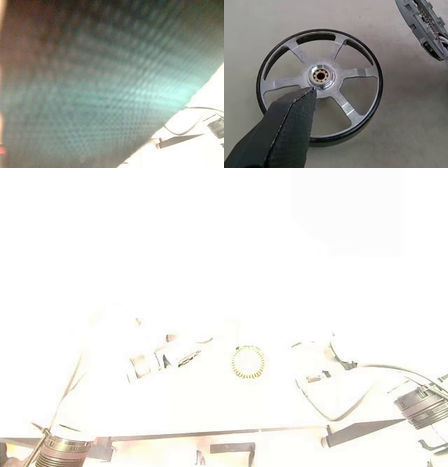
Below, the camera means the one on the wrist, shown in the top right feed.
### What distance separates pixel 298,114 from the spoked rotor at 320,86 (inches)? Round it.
3 inches or so.

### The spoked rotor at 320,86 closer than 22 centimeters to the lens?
Yep

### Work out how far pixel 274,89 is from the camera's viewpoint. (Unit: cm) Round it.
Somewhere near 16 centimeters.

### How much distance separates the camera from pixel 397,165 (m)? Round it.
I'd estimate 0.15 meters.

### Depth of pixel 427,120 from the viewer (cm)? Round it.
Estimated at 17 centimeters.

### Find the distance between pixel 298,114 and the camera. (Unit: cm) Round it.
Somewhere near 8 centimeters.

